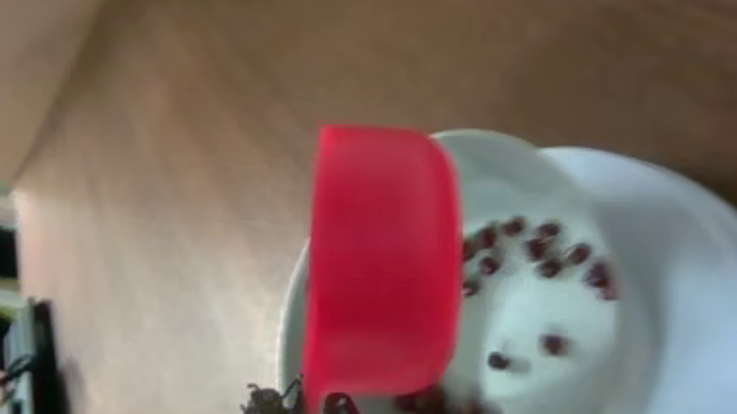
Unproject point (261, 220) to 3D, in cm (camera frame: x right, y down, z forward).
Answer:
(-7.0, 0.9, 40.7)

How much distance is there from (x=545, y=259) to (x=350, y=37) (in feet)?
0.774

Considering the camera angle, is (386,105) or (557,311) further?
(386,105)

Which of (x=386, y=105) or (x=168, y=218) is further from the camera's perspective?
(x=168, y=218)

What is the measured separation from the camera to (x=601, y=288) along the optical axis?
191 millimetres

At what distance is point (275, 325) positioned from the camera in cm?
36.6

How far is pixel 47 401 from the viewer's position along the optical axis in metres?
0.544

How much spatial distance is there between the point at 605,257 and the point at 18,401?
54.9cm

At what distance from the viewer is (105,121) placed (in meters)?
0.686

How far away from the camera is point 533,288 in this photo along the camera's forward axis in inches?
8.26

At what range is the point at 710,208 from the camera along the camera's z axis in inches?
7.41

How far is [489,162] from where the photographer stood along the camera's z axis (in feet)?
0.642

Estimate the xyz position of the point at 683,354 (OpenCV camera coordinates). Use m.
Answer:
(0.082, 0.039, 0.173)

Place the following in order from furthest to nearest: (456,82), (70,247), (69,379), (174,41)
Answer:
(70,247), (174,41), (69,379), (456,82)

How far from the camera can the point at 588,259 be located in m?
0.196

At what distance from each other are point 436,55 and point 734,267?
0.654 feet

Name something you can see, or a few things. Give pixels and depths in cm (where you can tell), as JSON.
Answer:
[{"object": "bowl", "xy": [553, 329], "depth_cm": 20.1}, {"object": "scoop", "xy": [378, 263]}]

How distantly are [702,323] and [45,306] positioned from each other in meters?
0.649
